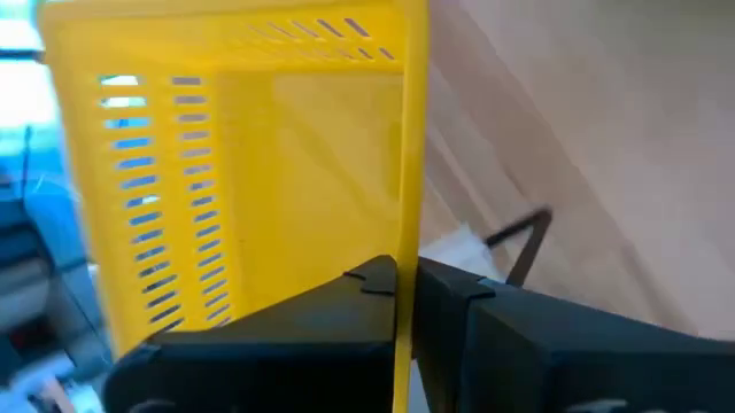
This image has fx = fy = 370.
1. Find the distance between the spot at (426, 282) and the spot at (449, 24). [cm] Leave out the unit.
31.2
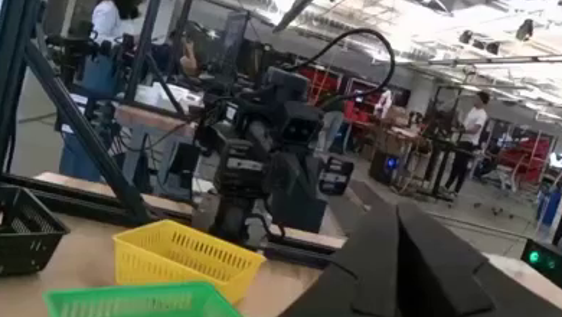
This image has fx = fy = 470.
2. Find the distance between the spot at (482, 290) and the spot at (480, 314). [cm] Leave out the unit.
0.7
